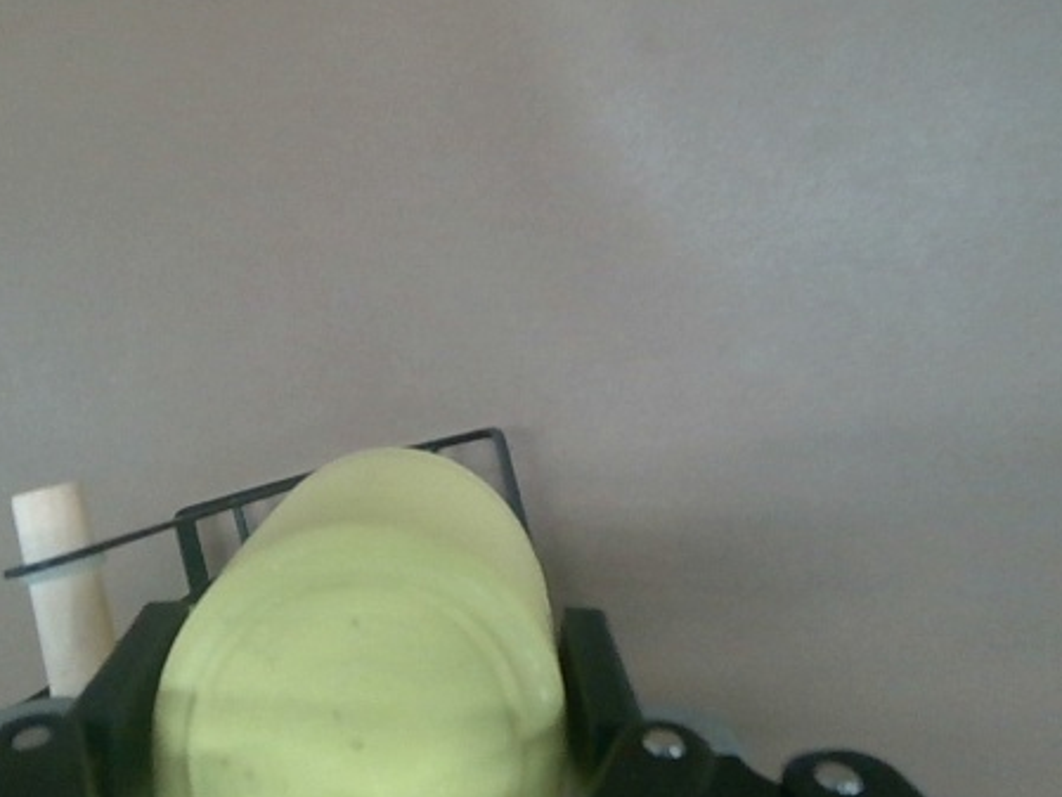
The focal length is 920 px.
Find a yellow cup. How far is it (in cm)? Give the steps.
Pixel: (367, 670)
Edges: (166, 663), (557, 663)
Span in the image = 557 − 166 = 391 px
Actual span ≈ 5.5 cm
Depth = focal length × actual span ÷ span in the image = 920 × 5.5 ÷ 391 = 12.9 cm
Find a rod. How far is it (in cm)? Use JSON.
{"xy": [60, 573], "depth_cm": 17.5}
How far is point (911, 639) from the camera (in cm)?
29.9
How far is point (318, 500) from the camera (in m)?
0.15
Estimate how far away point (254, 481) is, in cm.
35.6
